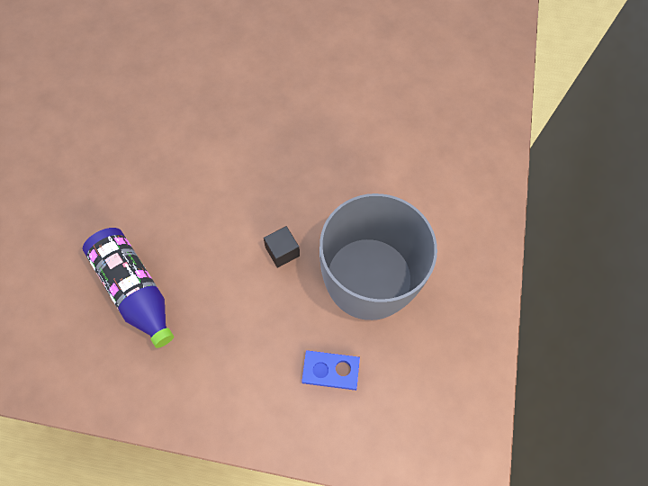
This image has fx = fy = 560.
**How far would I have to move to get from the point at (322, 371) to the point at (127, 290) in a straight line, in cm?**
30.7

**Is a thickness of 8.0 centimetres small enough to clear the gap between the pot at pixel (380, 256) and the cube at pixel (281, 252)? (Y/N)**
N

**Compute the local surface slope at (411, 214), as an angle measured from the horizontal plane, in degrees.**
88

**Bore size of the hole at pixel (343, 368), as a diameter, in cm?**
2.3

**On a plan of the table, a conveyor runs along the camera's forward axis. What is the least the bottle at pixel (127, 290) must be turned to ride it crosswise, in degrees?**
54

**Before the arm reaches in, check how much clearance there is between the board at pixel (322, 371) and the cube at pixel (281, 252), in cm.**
14.2

